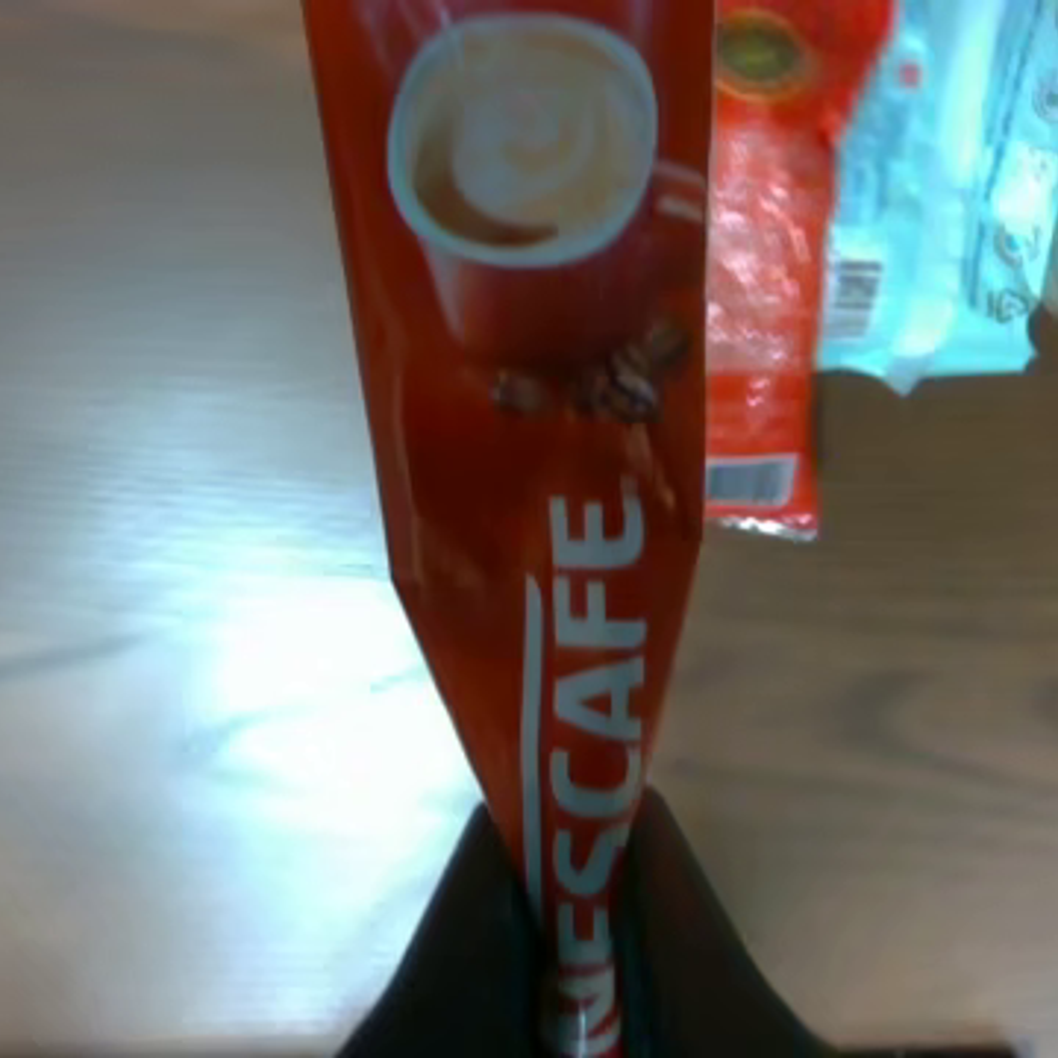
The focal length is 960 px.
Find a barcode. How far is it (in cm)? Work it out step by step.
Position in the image: (856, 277)
Edge pixels: (852, 335), (857, 258)
Size in pixels = sqrt((857 - 852)^2 + (335 - 258)^2) = 77 px
True size: about 2.1 cm
Distance = focal length * true size / size in pixels = 960 * 2.1 / 77 = 26.2 cm
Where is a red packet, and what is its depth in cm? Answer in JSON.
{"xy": [515, 107], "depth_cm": 6.8}
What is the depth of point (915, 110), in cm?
24.3
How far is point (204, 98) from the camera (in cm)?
25.0
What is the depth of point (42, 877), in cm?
34.4
